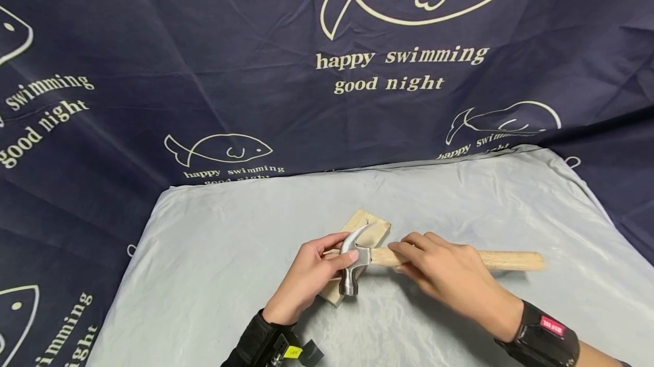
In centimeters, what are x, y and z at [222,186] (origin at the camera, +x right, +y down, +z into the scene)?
(-28.2, 1.0, 66.4)

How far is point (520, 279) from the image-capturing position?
0.451 meters

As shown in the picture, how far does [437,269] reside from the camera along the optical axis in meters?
0.306

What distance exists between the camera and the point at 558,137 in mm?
580

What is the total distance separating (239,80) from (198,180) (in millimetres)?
376

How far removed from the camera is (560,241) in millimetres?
483

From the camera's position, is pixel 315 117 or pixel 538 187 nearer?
pixel 315 117

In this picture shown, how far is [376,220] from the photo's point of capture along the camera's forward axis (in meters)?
0.498

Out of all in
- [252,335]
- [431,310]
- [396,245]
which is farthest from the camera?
[431,310]

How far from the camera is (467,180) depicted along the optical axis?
60.5 cm

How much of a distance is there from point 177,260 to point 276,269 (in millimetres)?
225

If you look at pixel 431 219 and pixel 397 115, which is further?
pixel 431 219

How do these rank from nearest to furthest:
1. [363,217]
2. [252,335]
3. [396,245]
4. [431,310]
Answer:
[252,335]
[396,245]
[431,310]
[363,217]

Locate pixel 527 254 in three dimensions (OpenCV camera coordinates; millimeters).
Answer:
(330, 131, 398)

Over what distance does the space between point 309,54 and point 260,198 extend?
391 mm

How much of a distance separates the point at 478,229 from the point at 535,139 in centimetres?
31.8

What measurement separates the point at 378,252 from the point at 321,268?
0.106m

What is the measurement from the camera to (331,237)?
0.396m

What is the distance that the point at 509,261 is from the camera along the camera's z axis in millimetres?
393

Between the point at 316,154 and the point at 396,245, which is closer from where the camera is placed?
the point at 396,245

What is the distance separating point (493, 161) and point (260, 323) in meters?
0.665

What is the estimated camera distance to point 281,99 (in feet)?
1.417

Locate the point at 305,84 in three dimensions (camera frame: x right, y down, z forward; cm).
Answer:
(-3.6, -18.7, 41.3)
